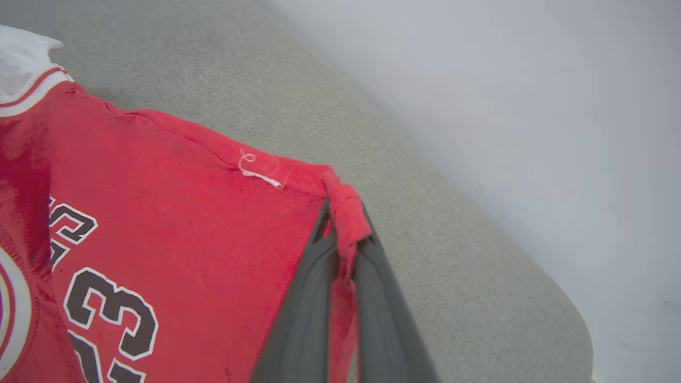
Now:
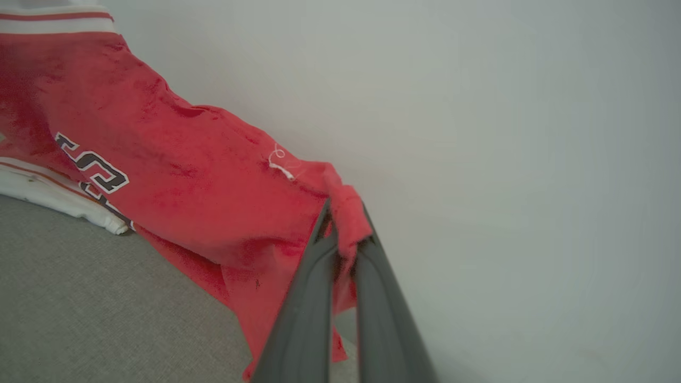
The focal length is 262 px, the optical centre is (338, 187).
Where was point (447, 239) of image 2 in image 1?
[537, 109]
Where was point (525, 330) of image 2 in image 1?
[579, 190]
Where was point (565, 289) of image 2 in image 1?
[621, 156]
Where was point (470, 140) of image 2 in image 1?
[579, 25]
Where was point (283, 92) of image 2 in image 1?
out of view
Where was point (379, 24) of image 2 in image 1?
out of view
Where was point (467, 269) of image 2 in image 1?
[546, 135]
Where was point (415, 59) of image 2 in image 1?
out of view
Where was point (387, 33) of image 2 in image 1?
out of view
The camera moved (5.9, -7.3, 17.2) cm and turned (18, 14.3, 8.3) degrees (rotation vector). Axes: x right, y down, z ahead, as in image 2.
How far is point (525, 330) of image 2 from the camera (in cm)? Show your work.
Same point in image 1: (579, 190)
Lens distortion: too large to triangulate
Depth by eye ≈ 29.5 cm
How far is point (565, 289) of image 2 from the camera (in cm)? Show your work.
Same point in image 1: (621, 156)
Lens distortion: too large to triangulate
Depth by eye ≈ 25.5 cm
